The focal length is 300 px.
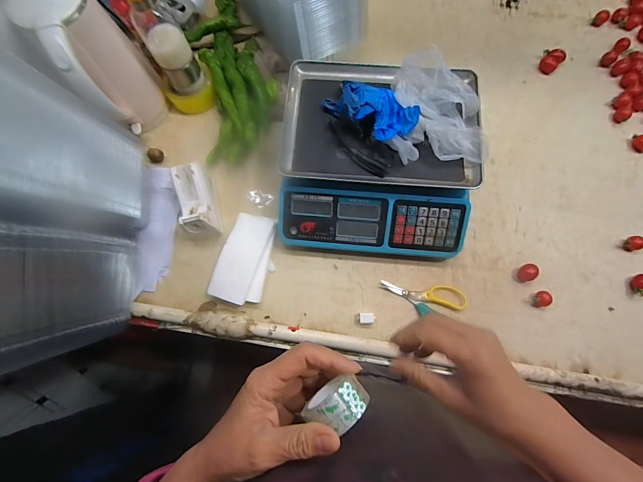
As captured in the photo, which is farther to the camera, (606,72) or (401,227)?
(606,72)

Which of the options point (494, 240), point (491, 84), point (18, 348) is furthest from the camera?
point (491, 84)

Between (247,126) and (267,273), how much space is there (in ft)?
0.967

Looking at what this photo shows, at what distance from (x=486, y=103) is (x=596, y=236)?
1.152ft

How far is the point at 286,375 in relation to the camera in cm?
23.6

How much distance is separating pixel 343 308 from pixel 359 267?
8.1 centimetres

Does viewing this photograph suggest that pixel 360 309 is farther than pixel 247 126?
No

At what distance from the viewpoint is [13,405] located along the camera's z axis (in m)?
0.697

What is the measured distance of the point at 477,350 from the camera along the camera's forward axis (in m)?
0.243

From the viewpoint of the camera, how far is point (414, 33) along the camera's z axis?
73.7 centimetres

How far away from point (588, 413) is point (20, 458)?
2111 mm

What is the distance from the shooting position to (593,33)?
2.379 ft

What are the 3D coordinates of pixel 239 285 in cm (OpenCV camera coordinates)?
(-14.2, 7.8, 53.1)

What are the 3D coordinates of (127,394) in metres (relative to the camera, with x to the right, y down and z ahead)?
(-0.668, 0.529, 1.052)

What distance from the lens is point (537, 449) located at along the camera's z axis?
0.759ft

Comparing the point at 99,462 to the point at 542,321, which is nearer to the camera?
the point at 542,321

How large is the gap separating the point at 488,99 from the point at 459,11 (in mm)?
270

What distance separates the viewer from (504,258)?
0.569m

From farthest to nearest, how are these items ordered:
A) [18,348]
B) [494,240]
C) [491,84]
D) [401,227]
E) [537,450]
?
[491,84] → [494,240] → [401,227] → [18,348] → [537,450]

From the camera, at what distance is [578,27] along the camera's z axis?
2.412 ft

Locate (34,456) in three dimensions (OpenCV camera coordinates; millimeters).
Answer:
(-609, 459, 649)

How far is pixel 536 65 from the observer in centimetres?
69.3

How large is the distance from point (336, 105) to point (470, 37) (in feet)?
1.508
